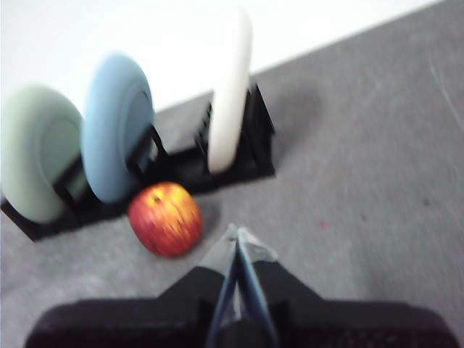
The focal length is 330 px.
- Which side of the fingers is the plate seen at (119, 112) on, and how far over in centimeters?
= left: 13.4
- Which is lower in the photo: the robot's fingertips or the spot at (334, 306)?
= the spot at (334, 306)
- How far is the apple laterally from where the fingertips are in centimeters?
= left: 7.2
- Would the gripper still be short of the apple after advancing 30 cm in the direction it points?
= no
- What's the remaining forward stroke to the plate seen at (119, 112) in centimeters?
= 25.9
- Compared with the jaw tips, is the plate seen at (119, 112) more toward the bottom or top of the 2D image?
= top
